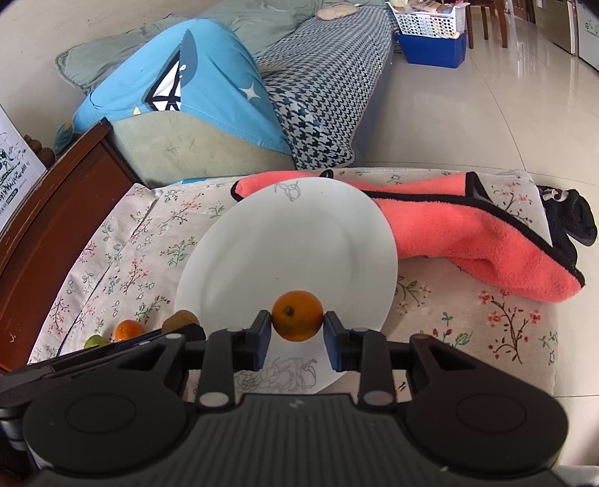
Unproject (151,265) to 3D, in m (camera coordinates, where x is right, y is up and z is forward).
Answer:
(-0.185, -0.017, 0.326)

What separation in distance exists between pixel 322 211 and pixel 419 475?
218 millimetres

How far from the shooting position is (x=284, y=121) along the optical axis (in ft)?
1.233

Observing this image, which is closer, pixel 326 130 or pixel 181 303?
pixel 181 303

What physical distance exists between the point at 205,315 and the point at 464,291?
214mm

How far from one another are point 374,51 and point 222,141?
2.807 feet

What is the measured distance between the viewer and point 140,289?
12.01 inches

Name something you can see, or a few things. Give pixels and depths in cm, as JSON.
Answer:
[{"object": "orange", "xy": [297, 315], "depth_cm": 13.2}, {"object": "plate", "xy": [239, 239], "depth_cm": 27.2}]

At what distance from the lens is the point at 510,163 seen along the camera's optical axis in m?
0.615

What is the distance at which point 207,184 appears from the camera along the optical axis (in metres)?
0.396

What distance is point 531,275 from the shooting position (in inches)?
5.23

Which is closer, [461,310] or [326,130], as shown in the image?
[461,310]

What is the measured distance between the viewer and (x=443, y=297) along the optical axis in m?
0.180

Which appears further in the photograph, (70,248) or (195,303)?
(70,248)

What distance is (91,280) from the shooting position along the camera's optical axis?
14.02 inches

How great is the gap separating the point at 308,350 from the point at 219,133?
0.295m

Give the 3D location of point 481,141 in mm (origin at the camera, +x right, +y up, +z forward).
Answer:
(608, 364, 709)

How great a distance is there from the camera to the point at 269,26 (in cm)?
87.6
